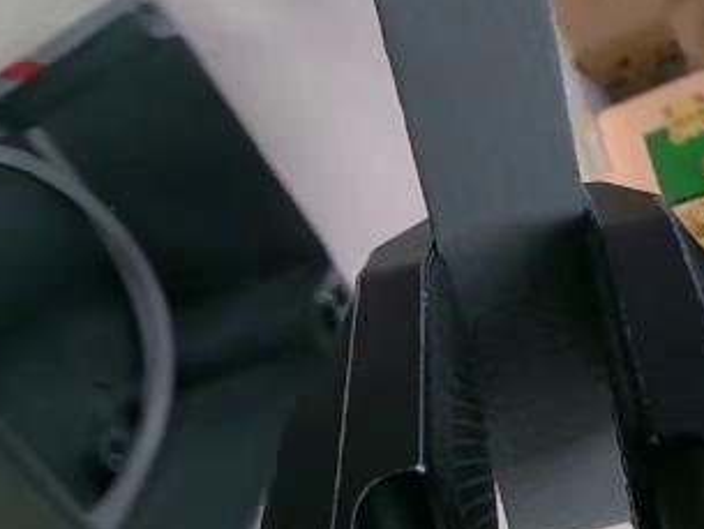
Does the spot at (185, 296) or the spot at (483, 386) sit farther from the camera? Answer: spot at (185, 296)
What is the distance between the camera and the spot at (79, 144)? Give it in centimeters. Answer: 16.3
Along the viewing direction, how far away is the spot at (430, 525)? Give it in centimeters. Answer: 6.6
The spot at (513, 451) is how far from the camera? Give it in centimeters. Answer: 9.7
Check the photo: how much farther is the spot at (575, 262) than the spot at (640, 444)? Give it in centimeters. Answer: 2.6
